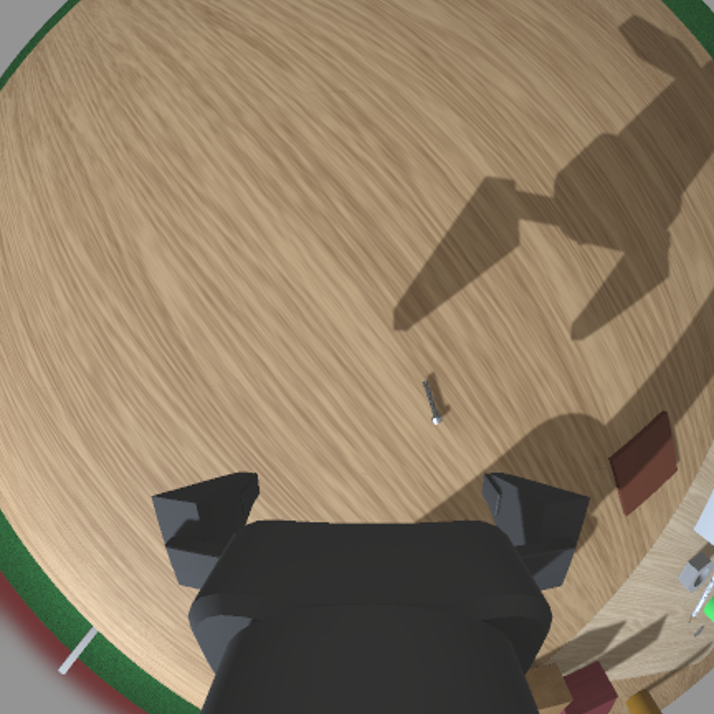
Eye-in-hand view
camera to the block at pixel [549, 691] distance pls
Report lengths in millimeters. Roughly is fine.
167
camera to the bolt at pixel [432, 404] distance pls
Report lengths in millimeters. Roughly is fine.
175
please estimate depth for the point at [498, 466]
Report lengths in millimeters. Roughly is fine.
182
At what distance from the camera does the cube at pixel [582, 690] appear? Report lengths in millimeters. Roughly is fine.
174
Find the depth of the nut at pixel [694, 569]. Report lengths in millimeters. Roughly is fine.
168
Which is the closer of the two, the point at [70, 199] or the point at [483, 66]?
point at [483, 66]
From the viewpoint of this shot, is the tile at pixel [643, 463] under 90 mm away? (Y/N)
N.
